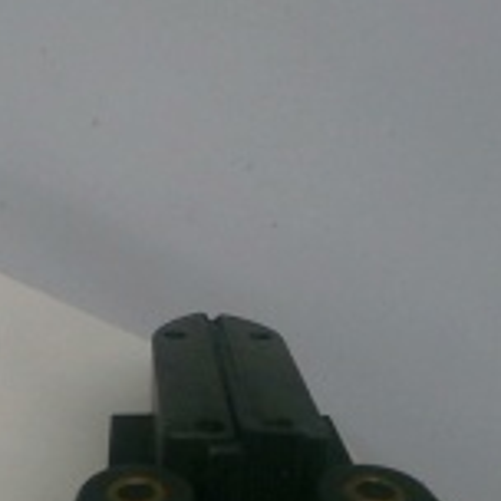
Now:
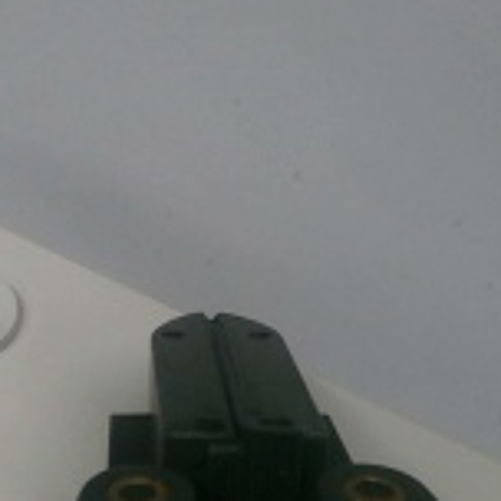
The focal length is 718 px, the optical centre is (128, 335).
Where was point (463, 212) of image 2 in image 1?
[255, 157]
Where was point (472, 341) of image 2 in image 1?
[254, 276]
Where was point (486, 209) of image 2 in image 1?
[277, 154]
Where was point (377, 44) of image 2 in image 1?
out of view
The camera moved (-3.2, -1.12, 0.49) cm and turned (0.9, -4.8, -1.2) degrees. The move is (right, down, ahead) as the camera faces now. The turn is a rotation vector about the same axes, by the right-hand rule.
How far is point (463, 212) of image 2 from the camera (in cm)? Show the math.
Same point in image 1: (255, 157)
Lens distortion: small
Corrected for the turn = (255, 157) rotated by (-0.9, 4.8, 1.2) degrees = (321, 169)
Disparity in x = 321 − 463 = -142 px
Pixels from centre = 321 − 128 = 193 px
Depth = (focal length × move right − pixels from centre × move ahead) / disparity = (718 × (-3.2) − 193 × 0.49) / (-142) = (-2297.6 − 94.57) / (-142) = -2392.17 / (-142) = 16.8 cm
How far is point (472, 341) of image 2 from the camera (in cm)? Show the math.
Same point in image 1: (254, 276)
Lens distortion: small
Corrected for the turn = (254, 276) rotated by (-0.9, 4.8, 1.2) degrees = (318, 290)
Disparity in x = 318 − 472 = -154 px
Pixels from centre = 318 − 128 = 190 px
Depth = (focal length × move right − pixels from centre × move ahead) / disparity = (718 × (-3.2) − 190 × 0.49) / (-154) = (-2297.6 − 93.1) / (-154) = -2390.7 / (-154) = 15.5 cm
